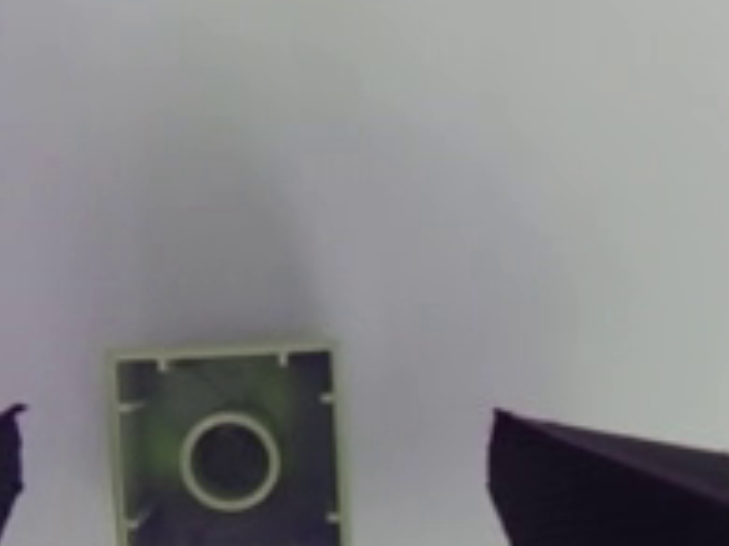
Do you have the loose duplo brick in sight?
=> Yes
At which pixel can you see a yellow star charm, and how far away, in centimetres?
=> I'd need a view that shows the yellow star charm, and this one doesn't.
